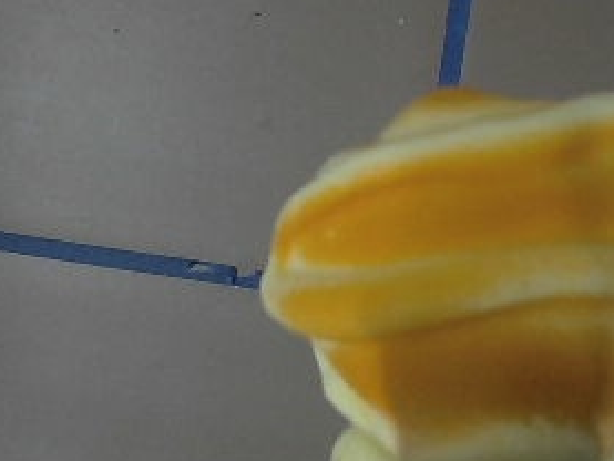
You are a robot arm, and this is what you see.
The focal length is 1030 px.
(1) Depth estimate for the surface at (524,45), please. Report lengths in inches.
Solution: 18.2 in
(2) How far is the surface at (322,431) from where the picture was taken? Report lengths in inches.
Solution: 20.7 in
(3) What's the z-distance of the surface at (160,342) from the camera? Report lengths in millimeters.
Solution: 526 mm
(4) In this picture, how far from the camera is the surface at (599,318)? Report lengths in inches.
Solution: 5.1 in
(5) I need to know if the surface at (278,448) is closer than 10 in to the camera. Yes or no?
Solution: no
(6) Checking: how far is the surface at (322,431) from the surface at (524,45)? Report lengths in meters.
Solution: 0.214 m
